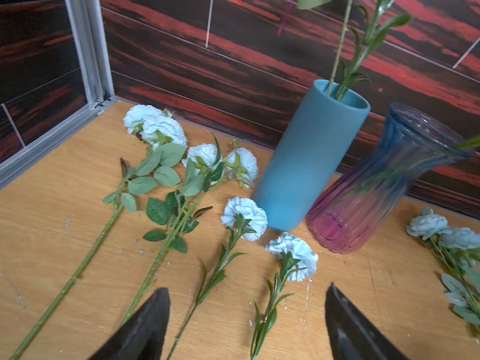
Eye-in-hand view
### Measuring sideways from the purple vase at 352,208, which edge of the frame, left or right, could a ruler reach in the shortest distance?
Right

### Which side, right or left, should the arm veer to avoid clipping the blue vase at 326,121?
Left

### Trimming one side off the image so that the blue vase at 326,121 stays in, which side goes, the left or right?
Left

